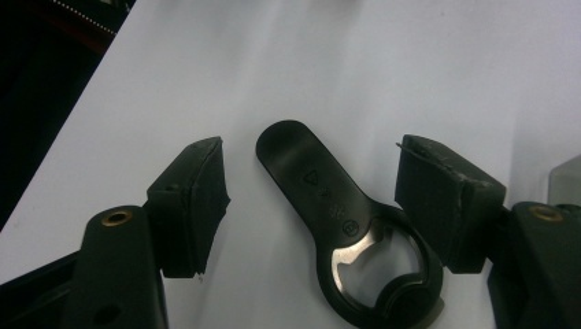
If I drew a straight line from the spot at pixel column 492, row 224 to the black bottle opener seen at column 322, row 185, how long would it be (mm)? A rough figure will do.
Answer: The distance of the spot at pixel column 492, row 224 from the black bottle opener seen at column 322, row 185 is about 62 mm.
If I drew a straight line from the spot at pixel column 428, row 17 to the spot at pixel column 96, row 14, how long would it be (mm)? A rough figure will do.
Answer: The distance of the spot at pixel column 428, row 17 from the spot at pixel column 96, row 14 is about 241 mm.
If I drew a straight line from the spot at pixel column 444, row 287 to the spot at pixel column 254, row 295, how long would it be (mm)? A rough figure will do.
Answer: The distance of the spot at pixel column 444, row 287 from the spot at pixel column 254, row 295 is about 73 mm.
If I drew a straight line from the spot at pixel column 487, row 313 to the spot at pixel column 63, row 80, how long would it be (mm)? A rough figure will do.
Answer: The distance of the spot at pixel column 487, row 313 from the spot at pixel column 63, row 80 is about 304 mm.
